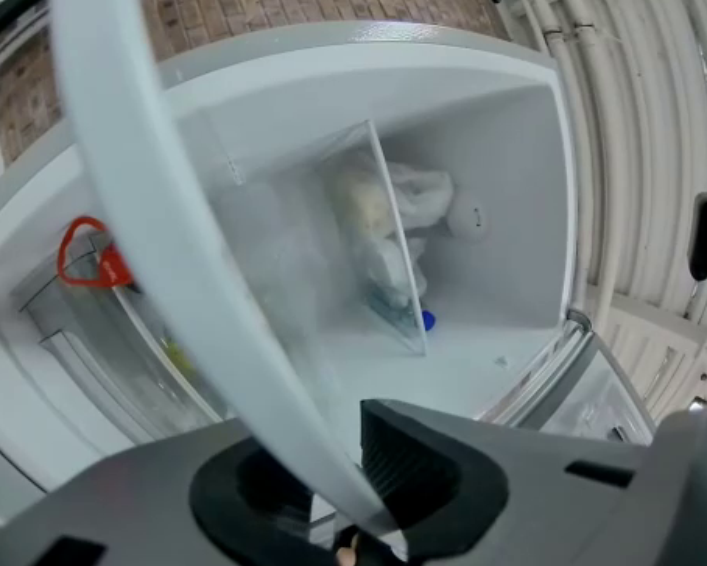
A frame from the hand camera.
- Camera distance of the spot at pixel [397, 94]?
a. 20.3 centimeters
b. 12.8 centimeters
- a
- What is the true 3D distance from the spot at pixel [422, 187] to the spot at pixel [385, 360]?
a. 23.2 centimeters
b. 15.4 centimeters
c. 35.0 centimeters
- c
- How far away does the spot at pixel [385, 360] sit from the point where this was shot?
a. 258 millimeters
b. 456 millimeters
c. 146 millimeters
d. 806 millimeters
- b
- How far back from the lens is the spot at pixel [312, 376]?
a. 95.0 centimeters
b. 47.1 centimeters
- b
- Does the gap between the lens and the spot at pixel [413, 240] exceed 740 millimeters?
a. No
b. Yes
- a
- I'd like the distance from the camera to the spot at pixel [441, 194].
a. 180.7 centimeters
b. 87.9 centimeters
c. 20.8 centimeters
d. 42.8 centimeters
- d
